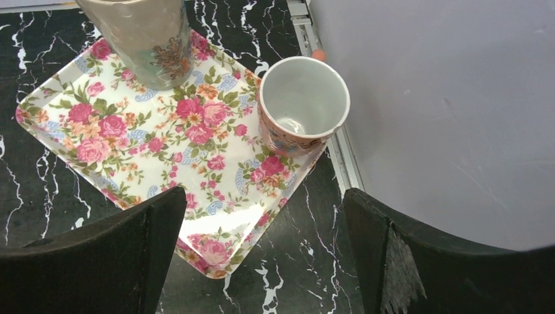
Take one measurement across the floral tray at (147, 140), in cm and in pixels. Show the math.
True size ≈ 29.5 cm
Edges: (80, 55), (277, 213)
Apparent size = sqrt((277 - 80)^2 + (213 - 55)^2) = 253 px
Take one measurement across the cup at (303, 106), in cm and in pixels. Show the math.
True size ≈ 8.1 cm
Edges: (258, 106), (349, 106)
Apparent size = 349 - 258 = 91 px
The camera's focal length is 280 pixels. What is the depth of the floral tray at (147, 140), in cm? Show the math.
Depth = focal length * true size / apparent size = 280 * 29.5 / 253 = 32.6 cm
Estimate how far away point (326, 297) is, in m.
0.303
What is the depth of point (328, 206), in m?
0.333
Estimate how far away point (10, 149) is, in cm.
30.5
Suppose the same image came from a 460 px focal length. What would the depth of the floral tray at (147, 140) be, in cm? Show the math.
Depth = focal length * true size / apparent size = 460 * 29.5 / 253 = 53.6 cm
